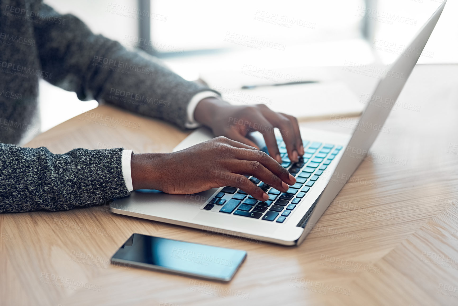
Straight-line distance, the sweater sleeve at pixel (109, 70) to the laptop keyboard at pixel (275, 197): 20 in.
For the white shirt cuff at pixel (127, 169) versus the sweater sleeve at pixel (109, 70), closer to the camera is the white shirt cuff.
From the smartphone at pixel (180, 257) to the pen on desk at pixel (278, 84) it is 23 in.
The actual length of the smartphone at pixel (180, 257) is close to 6 in.
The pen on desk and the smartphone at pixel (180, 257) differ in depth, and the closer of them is the smartphone.
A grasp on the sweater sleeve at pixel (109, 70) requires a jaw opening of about 4 in.
